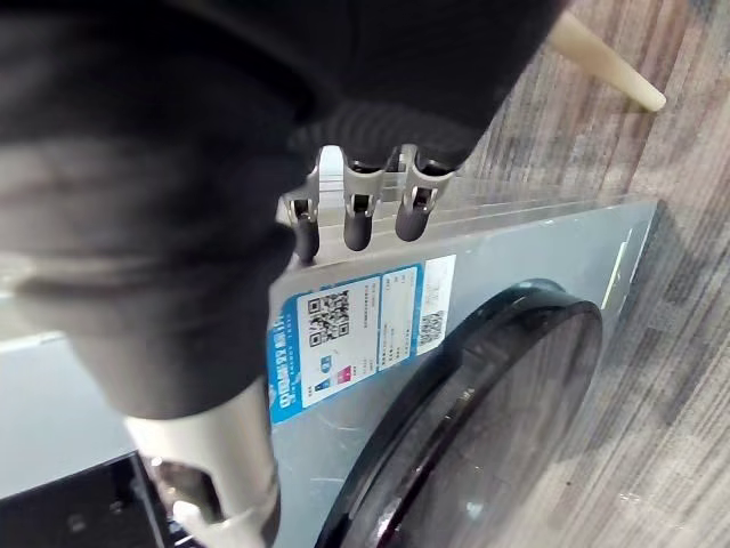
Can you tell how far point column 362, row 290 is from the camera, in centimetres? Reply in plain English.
The depth of point column 362, row 290 is 18.1 cm.
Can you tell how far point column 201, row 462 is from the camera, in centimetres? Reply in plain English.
The depth of point column 201, row 462 is 6.7 cm.
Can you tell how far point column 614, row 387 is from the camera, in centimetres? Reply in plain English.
The depth of point column 614, row 387 is 63.9 cm.
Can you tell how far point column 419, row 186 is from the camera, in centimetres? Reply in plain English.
The depth of point column 419, row 186 is 14.1 cm.
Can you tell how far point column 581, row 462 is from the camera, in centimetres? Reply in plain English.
The depth of point column 581, row 462 is 72.5 cm.
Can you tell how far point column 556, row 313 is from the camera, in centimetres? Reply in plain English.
The depth of point column 556, row 313 is 29.2 cm.
